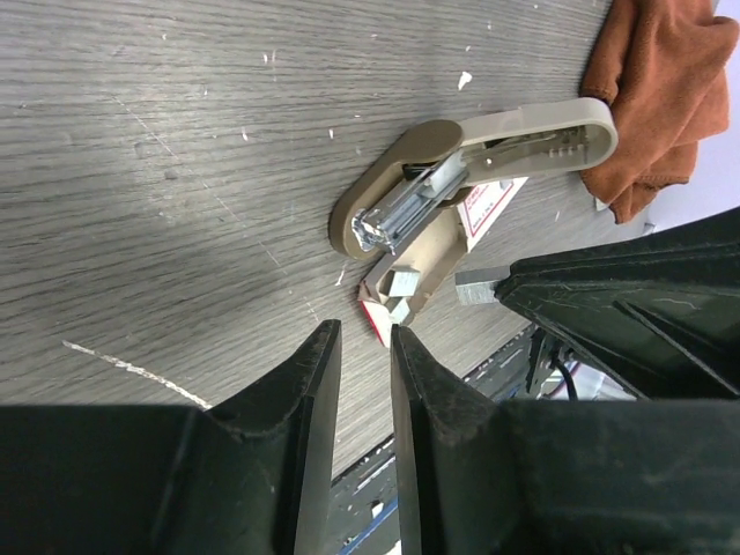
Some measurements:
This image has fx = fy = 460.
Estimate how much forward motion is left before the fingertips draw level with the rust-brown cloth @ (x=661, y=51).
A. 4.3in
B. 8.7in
B.
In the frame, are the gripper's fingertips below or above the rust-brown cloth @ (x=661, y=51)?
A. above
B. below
B.
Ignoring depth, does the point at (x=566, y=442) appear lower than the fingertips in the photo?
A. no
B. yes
B.
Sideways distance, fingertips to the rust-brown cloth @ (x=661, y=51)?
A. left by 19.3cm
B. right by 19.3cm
B.
